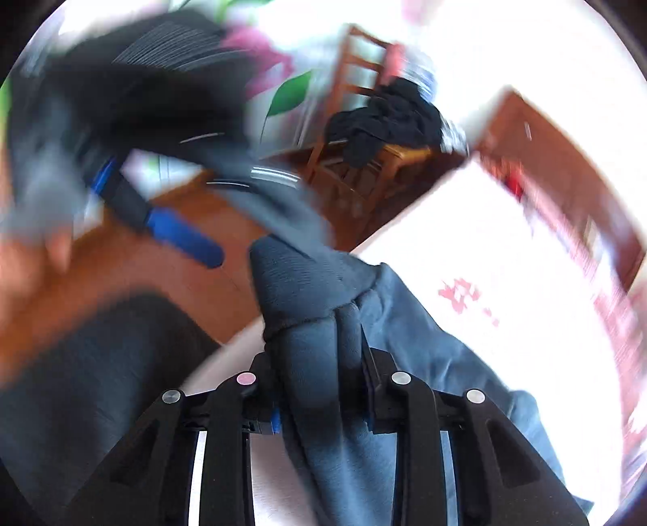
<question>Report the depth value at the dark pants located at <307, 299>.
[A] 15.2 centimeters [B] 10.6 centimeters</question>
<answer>[B]</answer>
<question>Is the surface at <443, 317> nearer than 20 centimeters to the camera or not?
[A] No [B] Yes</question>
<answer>[A]</answer>
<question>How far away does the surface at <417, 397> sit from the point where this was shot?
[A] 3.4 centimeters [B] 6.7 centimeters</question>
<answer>[B]</answer>
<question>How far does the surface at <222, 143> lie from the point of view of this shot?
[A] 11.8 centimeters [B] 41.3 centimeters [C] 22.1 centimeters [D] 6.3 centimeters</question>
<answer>[D]</answer>
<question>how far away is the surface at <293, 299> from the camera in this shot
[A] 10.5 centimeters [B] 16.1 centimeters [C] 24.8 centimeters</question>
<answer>[A]</answer>
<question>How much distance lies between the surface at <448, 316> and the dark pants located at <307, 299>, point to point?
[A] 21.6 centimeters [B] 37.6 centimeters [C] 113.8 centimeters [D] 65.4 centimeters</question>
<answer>[A]</answer>
